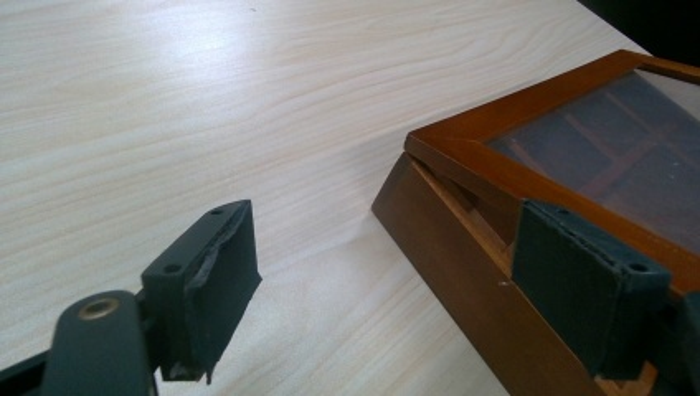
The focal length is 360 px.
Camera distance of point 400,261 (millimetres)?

Roughly 200 millimetres

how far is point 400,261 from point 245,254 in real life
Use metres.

Roughly 0.125 metres

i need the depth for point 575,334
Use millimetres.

Roughly 74 millimetres

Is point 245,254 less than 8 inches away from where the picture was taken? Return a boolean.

True

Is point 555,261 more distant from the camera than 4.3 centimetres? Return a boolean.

True

